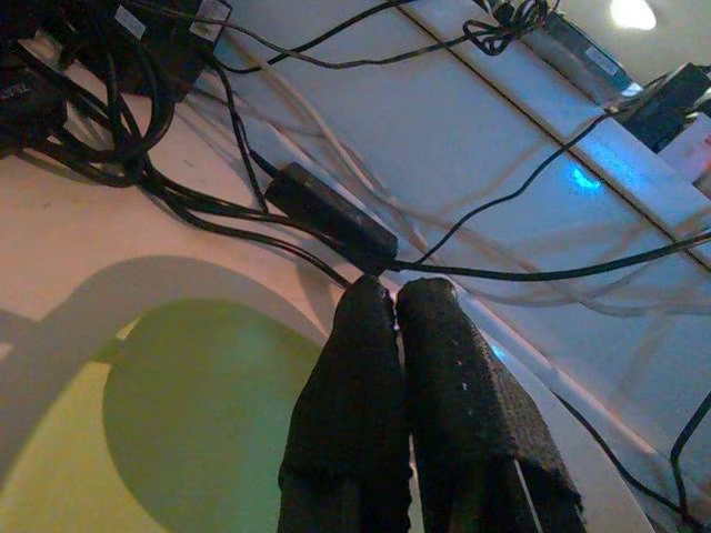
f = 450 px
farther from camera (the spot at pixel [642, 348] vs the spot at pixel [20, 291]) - the spot at pixel [642, 348]
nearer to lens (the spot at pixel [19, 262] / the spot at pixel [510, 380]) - the spot at pixel [510, 380]
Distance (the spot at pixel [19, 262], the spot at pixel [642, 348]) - 0.474 m
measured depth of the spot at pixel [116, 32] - 0.335 m
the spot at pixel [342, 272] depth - 0.386 m
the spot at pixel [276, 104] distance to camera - 0.441 m
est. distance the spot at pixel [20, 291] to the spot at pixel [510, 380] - 0.190 m
